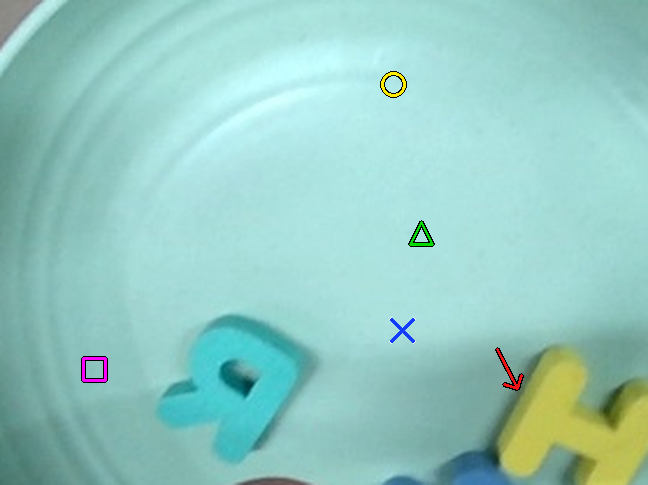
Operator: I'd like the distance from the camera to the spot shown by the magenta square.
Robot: 226 millimetres.
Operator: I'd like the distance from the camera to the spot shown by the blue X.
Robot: 212 millimetres.
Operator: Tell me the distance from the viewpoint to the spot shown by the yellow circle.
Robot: 195 millimetres.
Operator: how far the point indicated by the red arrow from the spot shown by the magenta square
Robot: 104 millimetres.
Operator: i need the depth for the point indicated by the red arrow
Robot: 211 millimetres.
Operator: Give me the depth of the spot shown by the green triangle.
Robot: 204 millimetres.
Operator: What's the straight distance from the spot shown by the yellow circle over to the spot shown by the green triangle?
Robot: 34 millimetres.
